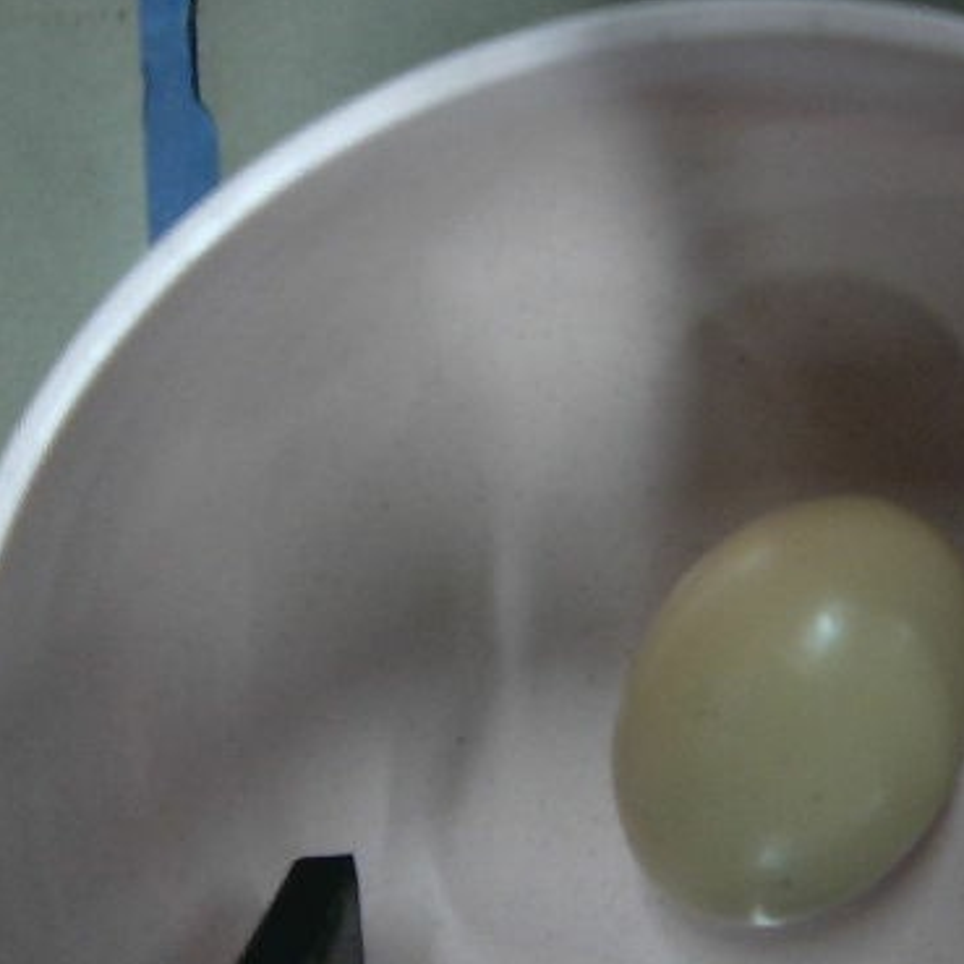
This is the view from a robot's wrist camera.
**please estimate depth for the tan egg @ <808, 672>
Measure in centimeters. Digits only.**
14.6

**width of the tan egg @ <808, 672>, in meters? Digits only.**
0.042

